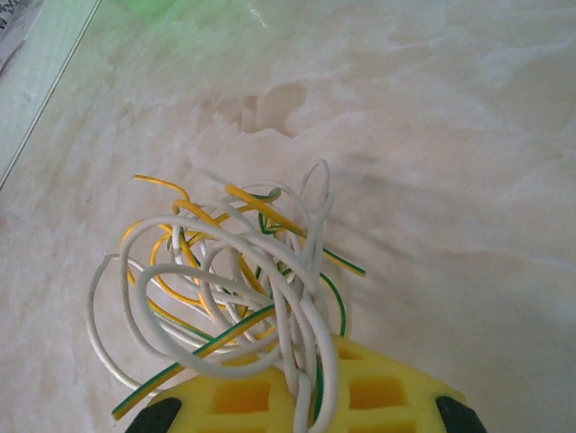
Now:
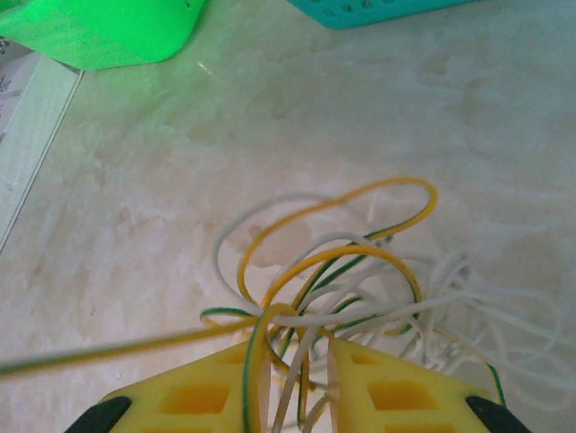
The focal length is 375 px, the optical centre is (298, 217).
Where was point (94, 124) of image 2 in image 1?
[111, 33]
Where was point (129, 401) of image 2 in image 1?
on the gripper
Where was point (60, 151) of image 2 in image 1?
[78, 63]
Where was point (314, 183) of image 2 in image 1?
[314, 45]
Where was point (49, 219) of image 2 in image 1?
[61, 124]
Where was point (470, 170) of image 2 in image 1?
[485, 2]
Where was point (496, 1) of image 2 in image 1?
out of view
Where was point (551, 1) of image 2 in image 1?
out of view
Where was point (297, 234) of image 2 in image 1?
[291, 96]
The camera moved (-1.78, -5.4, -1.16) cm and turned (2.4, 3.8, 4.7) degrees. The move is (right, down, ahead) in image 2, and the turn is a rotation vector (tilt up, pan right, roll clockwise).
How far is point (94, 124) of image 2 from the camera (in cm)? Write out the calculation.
Match in image 1: (111, 33)
Lens distortion: small
Corrected for the turn = (111, 33) rotated by (-2.4, -3.8, -4.7) degrees = (68, 63)
Parallax in y = 63 − 124 = -61 px
Pixels from centre = 63 − 217 = -154 px
Depth = (focal length × move down − pixels from centre × move ahead) ÷ parallax = (375 × (-5.4) − (-154) × (-1.16)) ÷ (-61) = (-2025 − 178.64) ÷ (-61) = -2203.64 ÷ (-61) = 36.1 cm
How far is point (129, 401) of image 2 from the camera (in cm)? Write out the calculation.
Match in image 1: it moves with the camera, so can't triangulate
Depth by eye ≈ 6.3 cm
